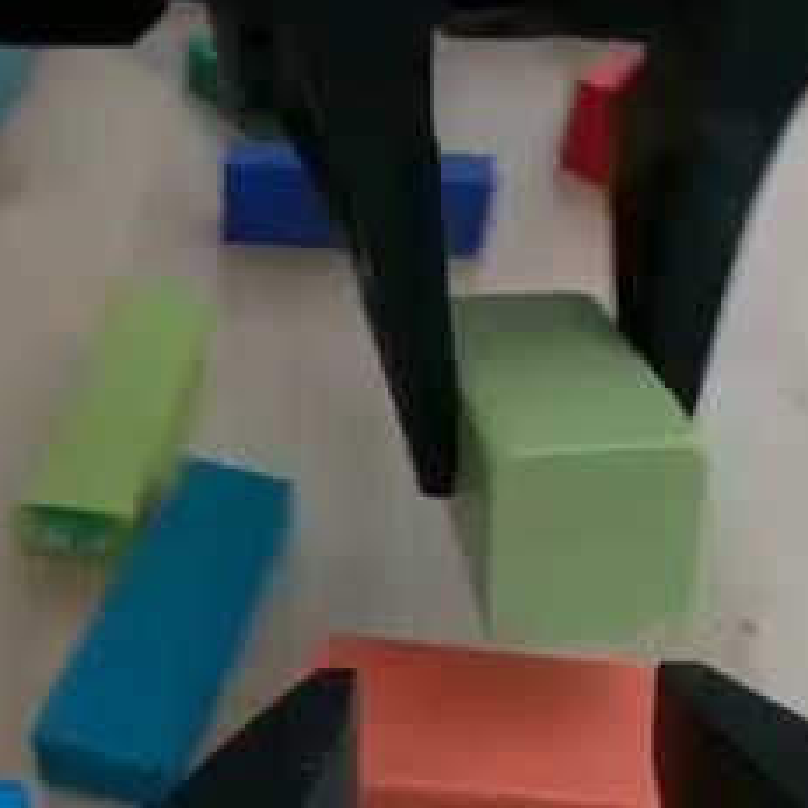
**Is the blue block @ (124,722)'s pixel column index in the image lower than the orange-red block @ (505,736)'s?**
yes

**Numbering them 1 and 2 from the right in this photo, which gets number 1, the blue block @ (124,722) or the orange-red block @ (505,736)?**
the orange-red block

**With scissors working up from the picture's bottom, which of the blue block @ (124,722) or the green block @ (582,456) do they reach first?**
the blue block

